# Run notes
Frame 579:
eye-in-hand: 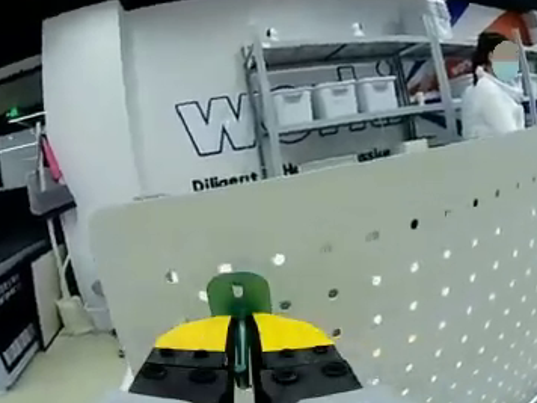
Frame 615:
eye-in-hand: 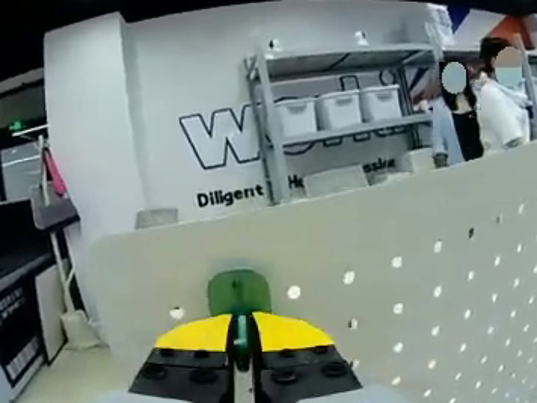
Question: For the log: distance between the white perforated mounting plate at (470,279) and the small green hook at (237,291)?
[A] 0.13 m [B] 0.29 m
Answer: [A]

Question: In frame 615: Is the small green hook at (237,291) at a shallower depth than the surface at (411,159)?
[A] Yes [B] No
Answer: [A]

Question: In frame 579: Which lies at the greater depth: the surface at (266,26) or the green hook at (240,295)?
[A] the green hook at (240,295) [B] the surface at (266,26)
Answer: [B]

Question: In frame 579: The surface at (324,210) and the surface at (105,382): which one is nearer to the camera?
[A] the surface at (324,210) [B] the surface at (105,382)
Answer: [A]

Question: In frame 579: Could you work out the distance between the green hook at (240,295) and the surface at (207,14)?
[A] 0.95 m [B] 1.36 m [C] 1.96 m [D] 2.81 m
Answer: [D]

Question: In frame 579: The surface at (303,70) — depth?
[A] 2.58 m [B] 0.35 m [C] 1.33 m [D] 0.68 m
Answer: [A]

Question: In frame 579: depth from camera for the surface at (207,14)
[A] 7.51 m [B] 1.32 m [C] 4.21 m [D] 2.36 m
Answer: [D]

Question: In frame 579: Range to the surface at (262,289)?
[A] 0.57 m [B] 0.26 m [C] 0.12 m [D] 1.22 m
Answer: [C]

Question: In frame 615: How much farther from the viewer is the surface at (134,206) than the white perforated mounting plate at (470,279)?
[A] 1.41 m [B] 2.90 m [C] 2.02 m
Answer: [C]

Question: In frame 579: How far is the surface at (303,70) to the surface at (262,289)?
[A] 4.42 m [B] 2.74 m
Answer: [B]

